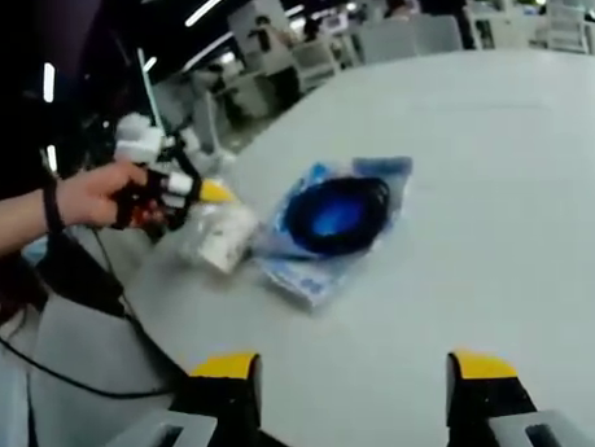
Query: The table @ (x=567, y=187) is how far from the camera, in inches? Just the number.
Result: 7.7
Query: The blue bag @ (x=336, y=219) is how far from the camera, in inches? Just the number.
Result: 12.0
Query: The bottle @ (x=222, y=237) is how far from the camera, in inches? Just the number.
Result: 12.7
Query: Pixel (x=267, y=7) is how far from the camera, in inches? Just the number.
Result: 127.5
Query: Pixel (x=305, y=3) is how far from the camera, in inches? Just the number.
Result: 115.0
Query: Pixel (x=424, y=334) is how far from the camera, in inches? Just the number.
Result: 7.3
